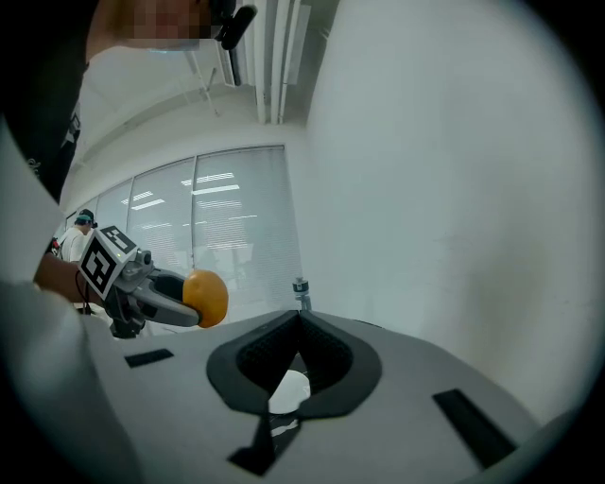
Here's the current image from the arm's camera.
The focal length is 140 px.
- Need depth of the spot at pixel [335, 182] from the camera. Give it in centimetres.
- The spot at pixel [335, 182] lies at roughly 103.6 centimetres from the camera.
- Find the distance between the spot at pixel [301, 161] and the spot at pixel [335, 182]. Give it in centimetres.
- The spot at pixel [301, 161] and the spot at pixel [335, 182] sit about 77.2 centimetres from each other.
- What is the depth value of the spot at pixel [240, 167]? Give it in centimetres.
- Along the camera's viewing axis, the spot at pixel [240, 167] is 147.8 centimetres out.
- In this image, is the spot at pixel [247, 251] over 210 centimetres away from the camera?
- no
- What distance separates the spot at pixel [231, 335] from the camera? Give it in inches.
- The spot at pixel [231, 335] sits 2.4 inches from the camera.
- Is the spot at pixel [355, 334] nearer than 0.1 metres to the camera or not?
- yes
